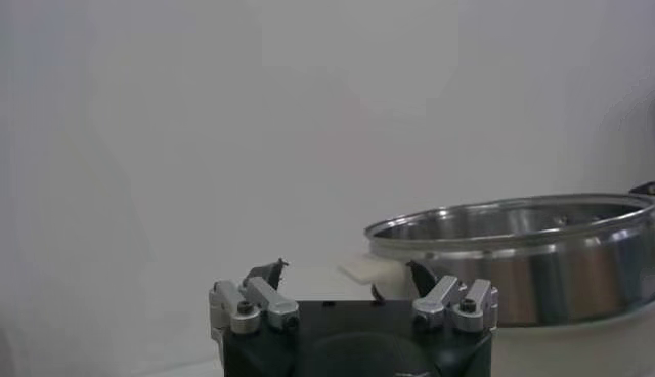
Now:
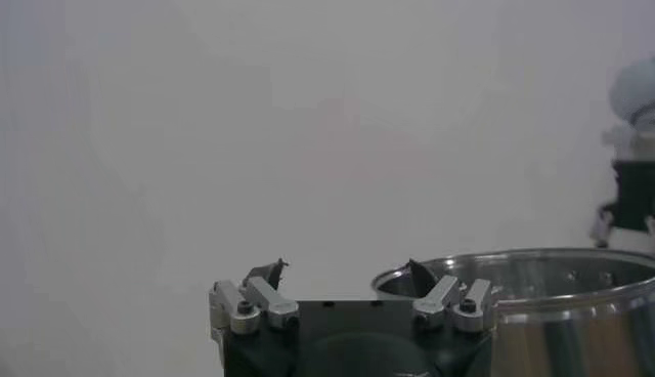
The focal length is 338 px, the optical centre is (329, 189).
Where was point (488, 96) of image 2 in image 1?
[484, 47]
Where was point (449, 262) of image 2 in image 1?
[442, 213]
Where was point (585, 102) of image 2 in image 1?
[584, 52]
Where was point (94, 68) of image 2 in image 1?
[72, 21]
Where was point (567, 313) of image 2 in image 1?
[552, 247]
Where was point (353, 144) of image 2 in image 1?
[346, 99]
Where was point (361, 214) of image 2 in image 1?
[355, 170]
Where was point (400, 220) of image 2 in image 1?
[394, 176]
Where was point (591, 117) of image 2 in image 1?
[588, 67]
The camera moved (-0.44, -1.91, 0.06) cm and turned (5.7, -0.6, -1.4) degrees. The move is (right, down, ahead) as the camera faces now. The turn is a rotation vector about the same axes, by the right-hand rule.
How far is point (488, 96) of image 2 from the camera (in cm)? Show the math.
Match in image 1: (484, 47)
Lens distortion: small
Corrected for the turn = (484, 47) rotated by (-5.7, 0.6, 1.4) degrees = (486, 88)
Shift in y = 88 - 96 = -8 px, too small to triangulate
Depth by eye ≈ 70.7 cm
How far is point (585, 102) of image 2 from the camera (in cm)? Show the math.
Match in image 1: (584, 52)
Lens distortion: small
Corrected for the turn = (584, 52) rotated by (-5.7, 0.6, 1.4) degrees = (584, 95)
Shift in y = 95 - 102 = -7 px, too small to triangulate
Depth by eye ≈ 75.5 cm
